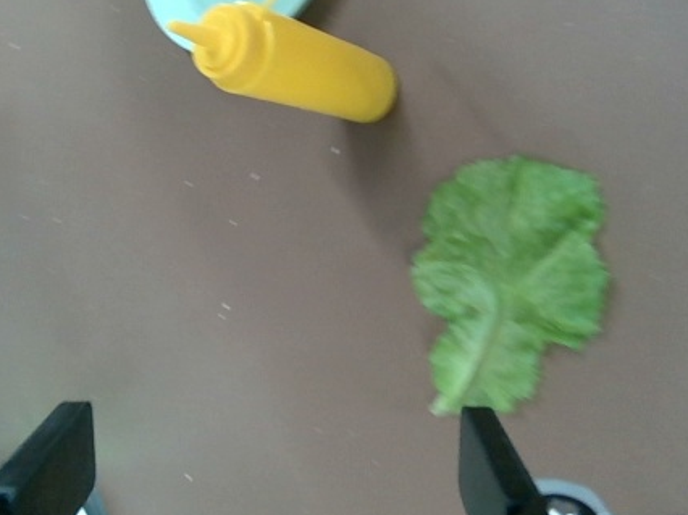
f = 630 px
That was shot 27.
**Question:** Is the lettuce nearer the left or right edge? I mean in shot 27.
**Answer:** right

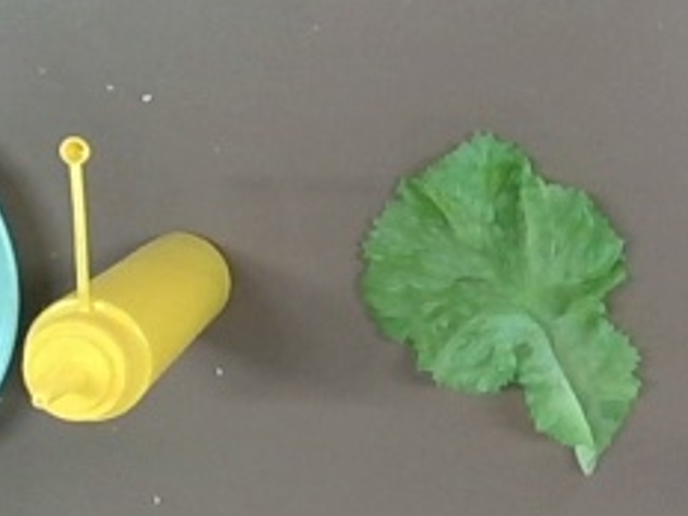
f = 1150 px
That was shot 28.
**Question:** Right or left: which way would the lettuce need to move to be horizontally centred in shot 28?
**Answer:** left

